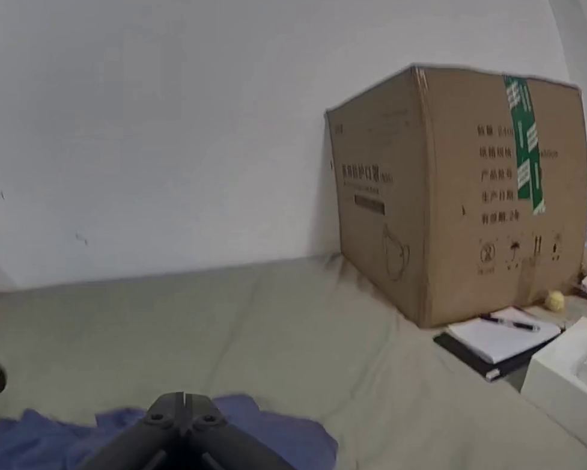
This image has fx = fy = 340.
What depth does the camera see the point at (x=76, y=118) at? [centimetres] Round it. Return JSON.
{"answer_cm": 99}
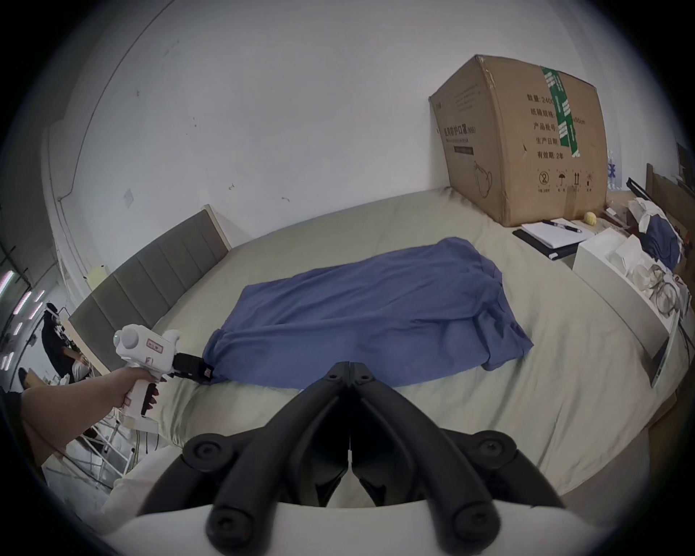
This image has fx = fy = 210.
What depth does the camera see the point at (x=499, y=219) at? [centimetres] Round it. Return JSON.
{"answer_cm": 50}
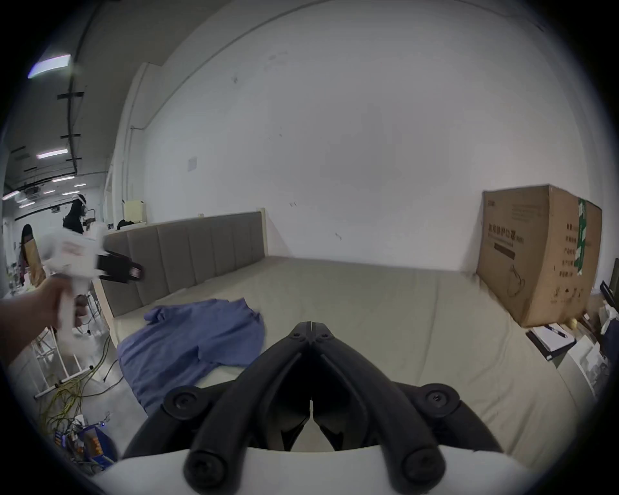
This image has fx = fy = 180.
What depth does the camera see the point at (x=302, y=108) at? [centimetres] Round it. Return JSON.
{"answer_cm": 109}
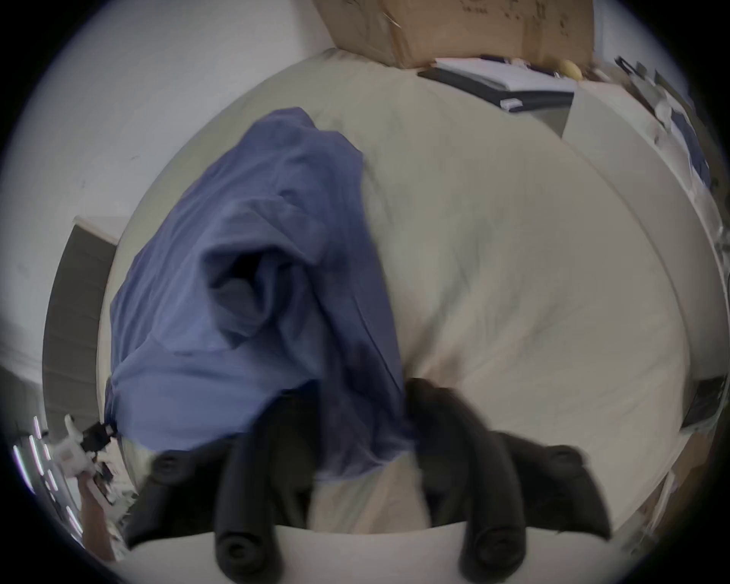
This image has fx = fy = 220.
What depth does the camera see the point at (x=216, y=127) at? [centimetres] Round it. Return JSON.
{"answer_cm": 38}
